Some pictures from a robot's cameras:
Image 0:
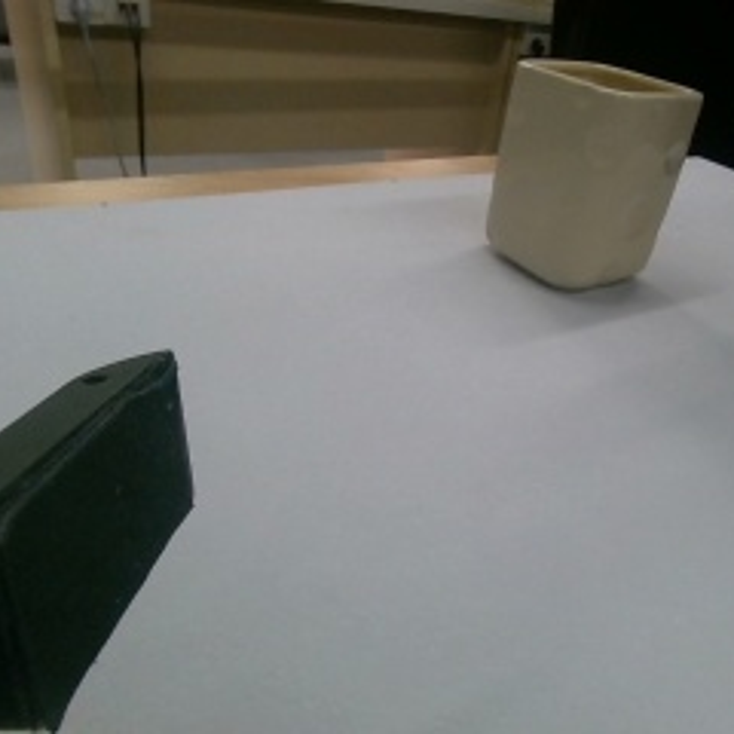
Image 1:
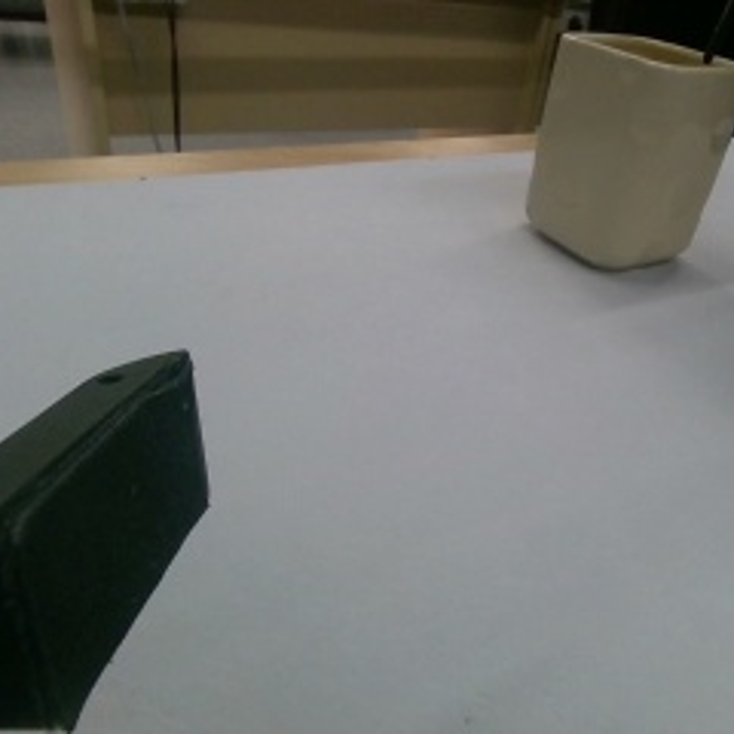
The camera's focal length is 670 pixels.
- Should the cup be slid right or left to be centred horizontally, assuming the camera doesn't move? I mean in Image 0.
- Left.
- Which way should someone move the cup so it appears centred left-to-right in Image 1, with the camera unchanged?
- Left.
